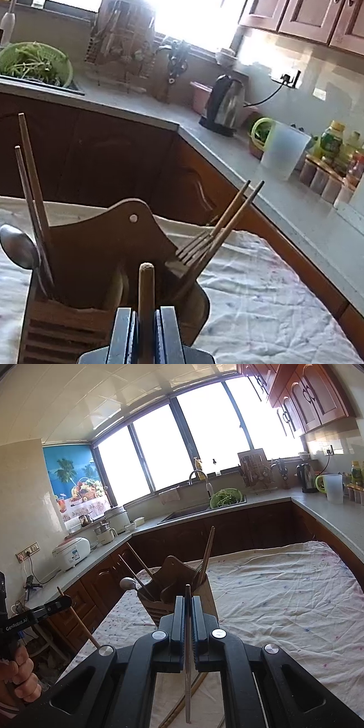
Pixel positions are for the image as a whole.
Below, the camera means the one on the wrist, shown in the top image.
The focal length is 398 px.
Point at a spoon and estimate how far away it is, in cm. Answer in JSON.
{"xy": [19, 247], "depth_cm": 26.0}
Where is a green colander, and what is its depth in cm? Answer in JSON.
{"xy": [34, 60], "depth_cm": 140.2}
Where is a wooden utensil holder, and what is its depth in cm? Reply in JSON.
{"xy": [57, 343], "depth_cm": 31.1}
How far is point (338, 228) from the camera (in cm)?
95.1
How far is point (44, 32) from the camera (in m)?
1.585
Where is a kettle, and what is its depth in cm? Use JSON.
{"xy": [225, 105], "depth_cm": 147.0}
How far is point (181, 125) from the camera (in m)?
1.402
